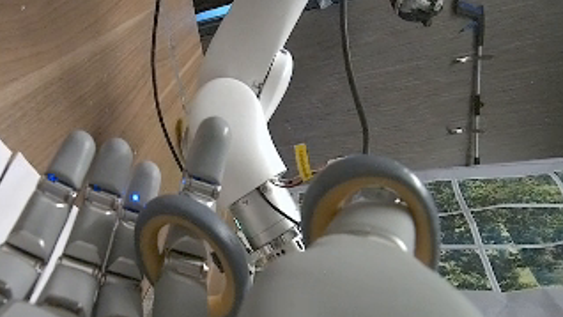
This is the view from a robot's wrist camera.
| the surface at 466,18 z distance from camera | 1.98 metres |
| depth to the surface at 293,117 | 2.23 metres |
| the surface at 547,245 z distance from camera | 0.92 metres |
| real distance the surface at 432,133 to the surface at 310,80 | 0.62 metres |
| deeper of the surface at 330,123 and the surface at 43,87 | The surface at 330,123 |
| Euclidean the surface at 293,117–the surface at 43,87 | 1.93 metres |
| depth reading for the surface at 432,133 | 2.17 metres |
